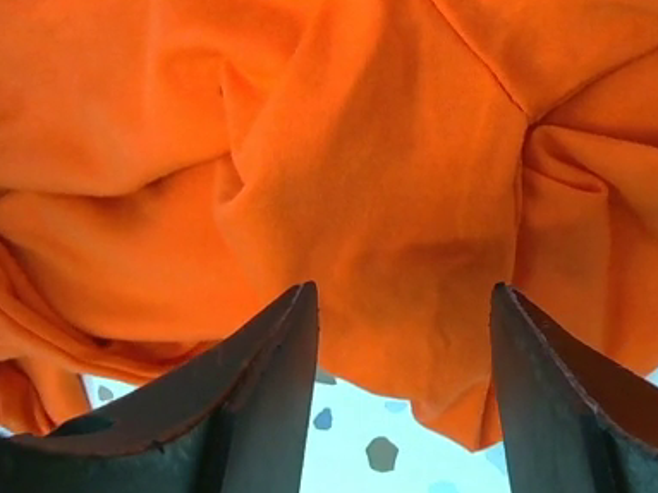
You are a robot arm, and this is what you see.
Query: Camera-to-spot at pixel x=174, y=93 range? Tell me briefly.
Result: Depth: 6.9in.
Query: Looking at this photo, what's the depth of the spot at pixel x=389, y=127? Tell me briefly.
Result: About 6.0in from the camera.
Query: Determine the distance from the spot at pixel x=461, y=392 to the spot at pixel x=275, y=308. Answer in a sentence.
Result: The distance is about 2.9in.
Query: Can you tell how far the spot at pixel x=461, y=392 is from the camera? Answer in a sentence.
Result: It's about 7.1in away.
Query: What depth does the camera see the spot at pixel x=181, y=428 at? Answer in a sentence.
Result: I'd say 2.9in.
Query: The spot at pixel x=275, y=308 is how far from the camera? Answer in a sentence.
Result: The spot at pixel x=275, y=308 sits about 5.1in away.
